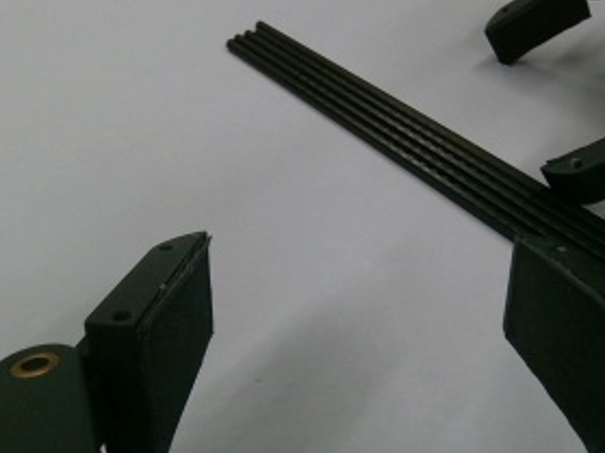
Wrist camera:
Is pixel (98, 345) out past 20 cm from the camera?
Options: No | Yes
No
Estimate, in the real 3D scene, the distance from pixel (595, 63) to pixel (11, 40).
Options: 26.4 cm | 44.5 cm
26.4 cm
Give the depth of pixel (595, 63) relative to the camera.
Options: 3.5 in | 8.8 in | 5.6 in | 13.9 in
8.8 in
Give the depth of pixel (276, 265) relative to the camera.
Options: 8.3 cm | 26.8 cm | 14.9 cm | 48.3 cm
14.9 cm
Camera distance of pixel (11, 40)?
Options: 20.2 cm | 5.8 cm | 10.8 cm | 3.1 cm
20.2 cm
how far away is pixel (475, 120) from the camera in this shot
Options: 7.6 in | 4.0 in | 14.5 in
7.6 in
